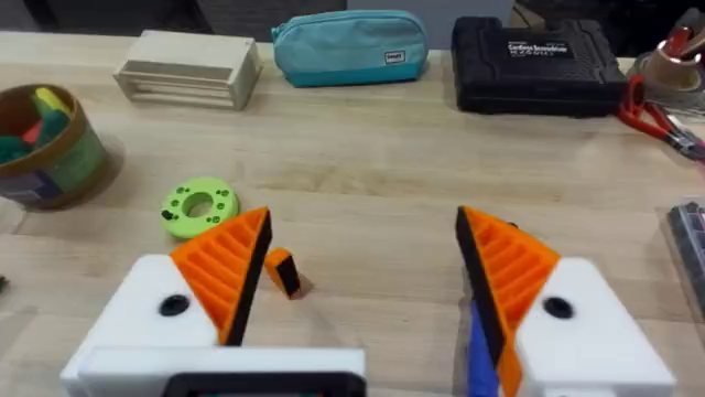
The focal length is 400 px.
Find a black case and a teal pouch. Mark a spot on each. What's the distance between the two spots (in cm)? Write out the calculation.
Black case: at (537, 62), depth ≈ 57.1 cm
Teal pouch: at (350, 46), depth ≈ 60.3 cm
Gap in the image plane ≈ 26.7 cm
Depth gap = 60.3 - 57.1 = 3.2 cm
Straight-line distance = √(gap in the image plane² + depth gap²) = √(26.7² + 3.2²) = 26.9 cm
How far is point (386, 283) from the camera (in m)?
0.452
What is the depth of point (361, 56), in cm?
61.2
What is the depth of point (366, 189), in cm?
52.6
